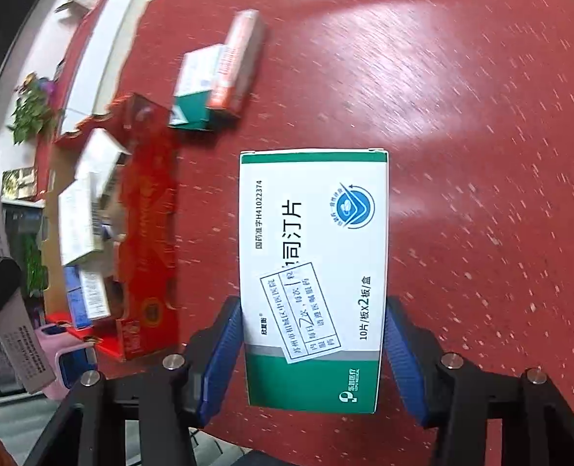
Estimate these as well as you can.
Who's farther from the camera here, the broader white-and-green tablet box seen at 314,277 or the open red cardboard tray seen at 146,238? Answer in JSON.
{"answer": "open red cardboard tray"}
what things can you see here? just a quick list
medicine boxes, an open carton, gripper fingers, plants, a patterned tablecloth
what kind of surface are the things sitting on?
they're on a shiny dark red cover with a small floral pattern.
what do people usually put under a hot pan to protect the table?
a trivet or heat mat
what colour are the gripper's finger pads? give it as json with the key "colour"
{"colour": "blue"}
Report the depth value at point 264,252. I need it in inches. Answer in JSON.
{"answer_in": 5}
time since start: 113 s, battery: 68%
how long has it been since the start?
it's been 113 seconds since the start.
